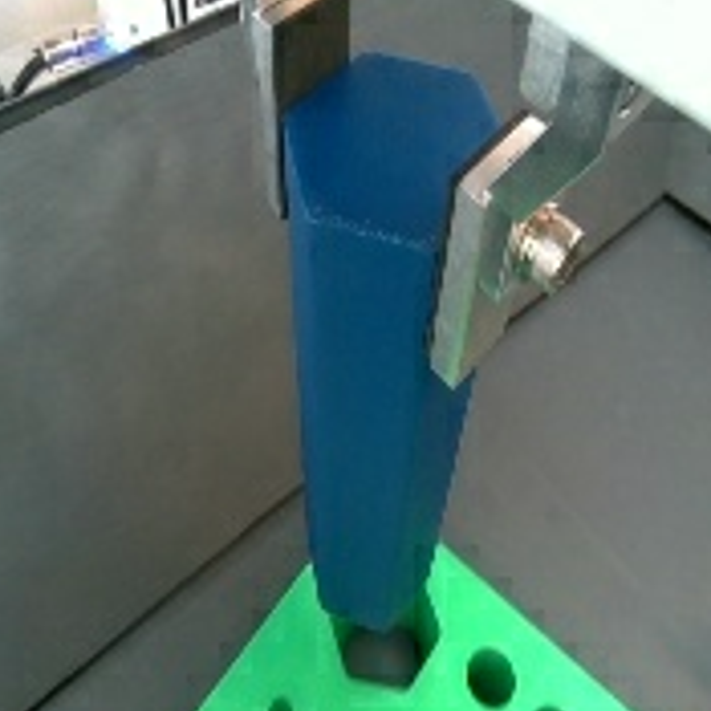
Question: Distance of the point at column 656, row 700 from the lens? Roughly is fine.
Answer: Around 33 cm.

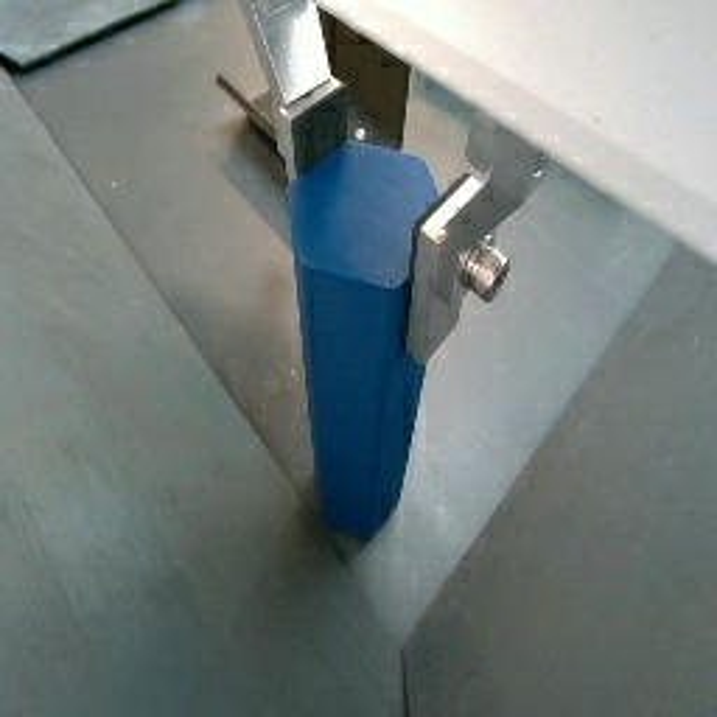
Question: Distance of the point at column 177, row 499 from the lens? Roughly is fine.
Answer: Around 19 cm.

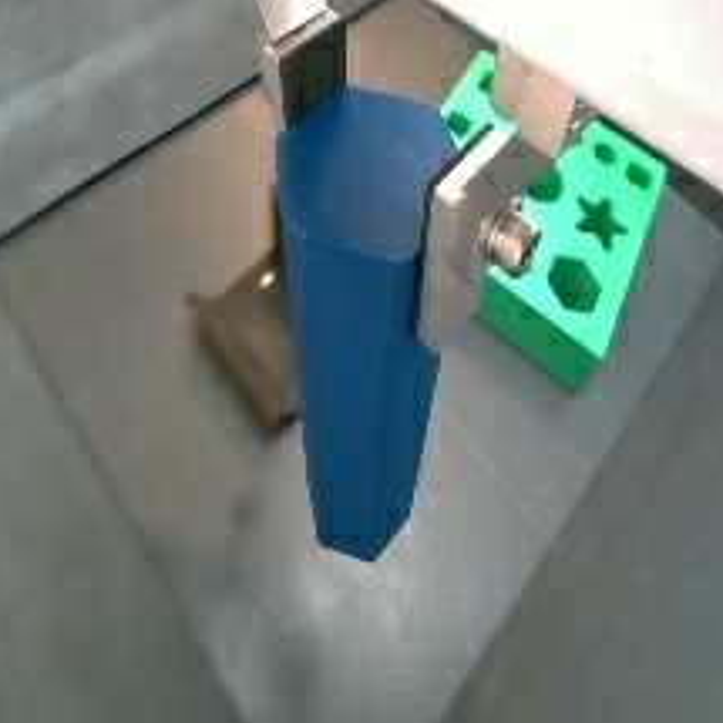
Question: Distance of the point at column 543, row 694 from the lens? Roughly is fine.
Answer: Around 35 cm.

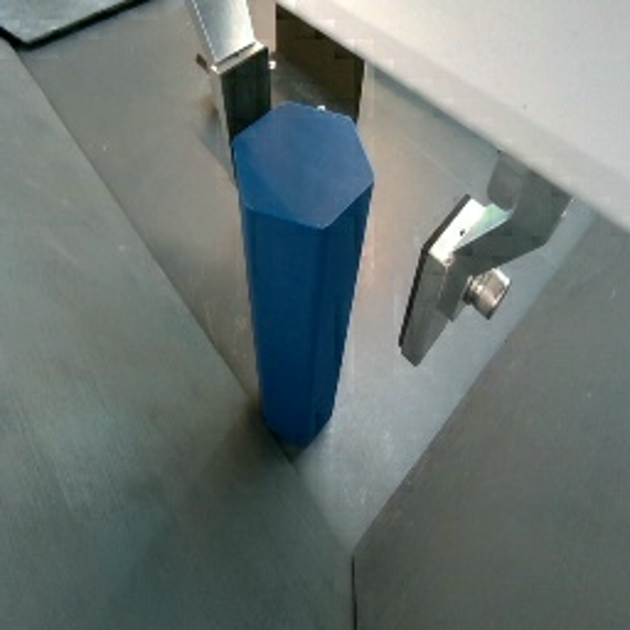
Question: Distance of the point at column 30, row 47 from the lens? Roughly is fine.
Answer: Around 42 cm.

